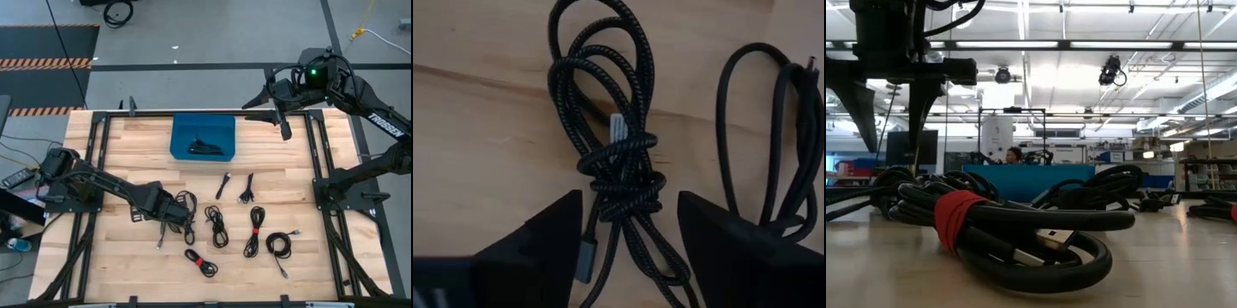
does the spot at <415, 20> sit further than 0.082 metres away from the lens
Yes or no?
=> yes
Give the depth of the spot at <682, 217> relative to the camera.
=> 0.102 metres or so.
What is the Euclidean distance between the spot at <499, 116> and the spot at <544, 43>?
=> Around 0.052 metres, point to point.
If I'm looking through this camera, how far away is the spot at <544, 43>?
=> It's about 0.164 metres away.
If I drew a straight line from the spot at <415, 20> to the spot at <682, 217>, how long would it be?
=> They're about 0.181 metres apart.
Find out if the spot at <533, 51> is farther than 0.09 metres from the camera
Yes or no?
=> yes
